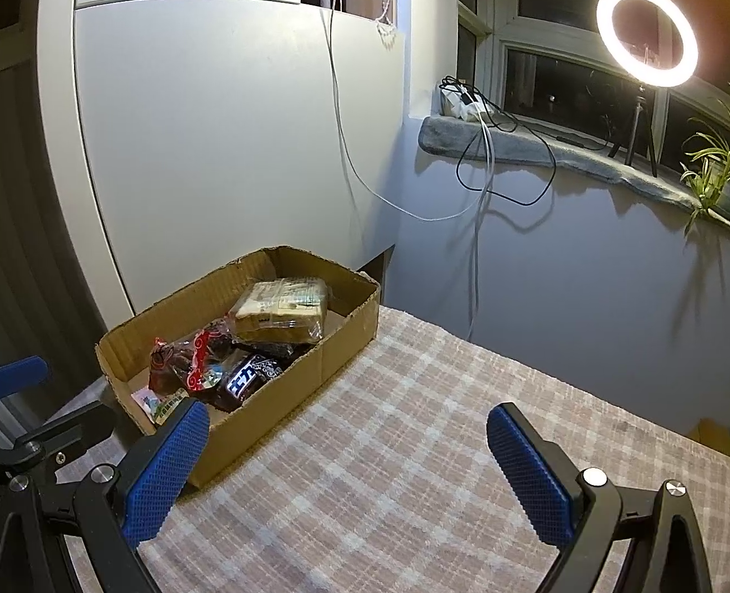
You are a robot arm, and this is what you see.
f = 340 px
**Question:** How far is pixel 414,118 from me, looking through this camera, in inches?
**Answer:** 26.2

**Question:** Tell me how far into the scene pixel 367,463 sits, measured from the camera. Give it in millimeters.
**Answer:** 251

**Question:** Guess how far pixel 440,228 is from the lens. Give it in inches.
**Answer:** 30.0

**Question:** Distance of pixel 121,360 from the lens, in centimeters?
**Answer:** 27.9

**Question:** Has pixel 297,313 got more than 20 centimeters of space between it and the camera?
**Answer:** Yes.

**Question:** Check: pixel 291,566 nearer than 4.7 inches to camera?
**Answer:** No.

